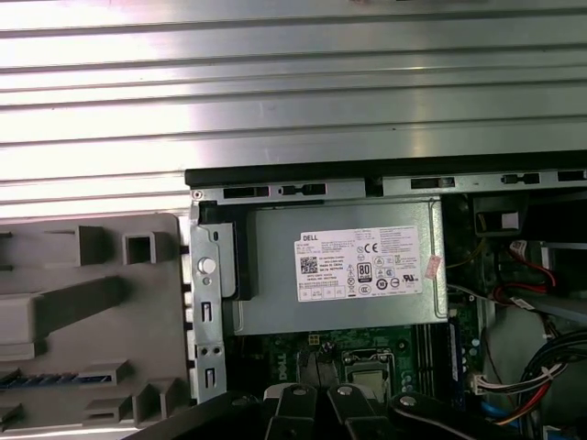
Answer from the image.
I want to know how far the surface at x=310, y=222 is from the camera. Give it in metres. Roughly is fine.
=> About 0.22 metres.
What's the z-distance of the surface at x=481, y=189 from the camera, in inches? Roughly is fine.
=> About 9 inches.
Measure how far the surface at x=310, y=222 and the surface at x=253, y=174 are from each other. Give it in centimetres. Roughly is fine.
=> About 5 centimetres.
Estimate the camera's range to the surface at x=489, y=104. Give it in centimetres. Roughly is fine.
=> About 39 centimetres.
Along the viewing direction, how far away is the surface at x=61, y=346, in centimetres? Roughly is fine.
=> About 37 centimetres.
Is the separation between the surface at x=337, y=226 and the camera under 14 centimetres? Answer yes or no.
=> No.
